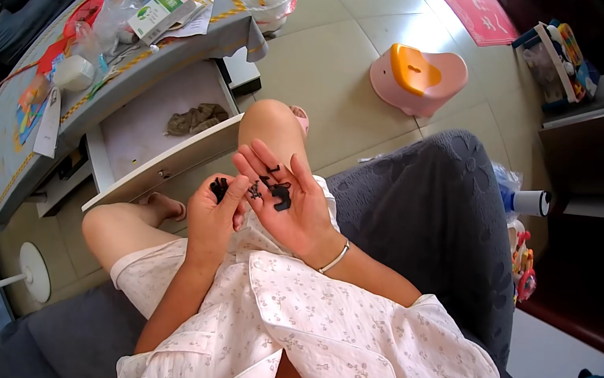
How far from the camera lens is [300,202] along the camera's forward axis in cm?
32.2

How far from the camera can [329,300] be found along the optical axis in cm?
23.4

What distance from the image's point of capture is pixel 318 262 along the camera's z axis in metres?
0.316

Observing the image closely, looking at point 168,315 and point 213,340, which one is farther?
point 168,315

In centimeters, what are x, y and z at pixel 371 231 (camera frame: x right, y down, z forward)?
(15.3, 9.0, 51.5)

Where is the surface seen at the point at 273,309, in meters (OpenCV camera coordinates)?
(-0.025, 0.111, 0.206)

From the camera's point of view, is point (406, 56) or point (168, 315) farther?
point (406, 56)

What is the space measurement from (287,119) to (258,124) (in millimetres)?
53

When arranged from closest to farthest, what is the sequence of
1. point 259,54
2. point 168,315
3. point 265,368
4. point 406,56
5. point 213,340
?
point 265,368
point 213,340
point 168,315
point 259,54
point 406,56

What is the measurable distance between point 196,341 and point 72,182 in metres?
1.038

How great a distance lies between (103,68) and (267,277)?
2.107ft

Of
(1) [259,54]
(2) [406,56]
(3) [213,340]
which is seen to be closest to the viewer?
(3) [213,340]

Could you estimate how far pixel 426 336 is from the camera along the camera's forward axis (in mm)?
185

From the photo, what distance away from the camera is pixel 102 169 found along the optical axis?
2.001 feet

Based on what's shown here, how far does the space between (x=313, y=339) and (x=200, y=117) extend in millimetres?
675

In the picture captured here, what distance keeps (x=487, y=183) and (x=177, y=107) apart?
87.4 centimetres

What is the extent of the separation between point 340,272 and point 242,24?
22.04 inches

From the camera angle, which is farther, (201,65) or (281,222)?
(201,65)

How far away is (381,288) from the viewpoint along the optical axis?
0.313 meters

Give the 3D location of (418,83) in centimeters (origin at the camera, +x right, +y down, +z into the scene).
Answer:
(46.8, -41.7, 82.6)

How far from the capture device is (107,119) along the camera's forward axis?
2.173 feet

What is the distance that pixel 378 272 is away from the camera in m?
0.325

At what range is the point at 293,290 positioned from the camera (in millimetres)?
247
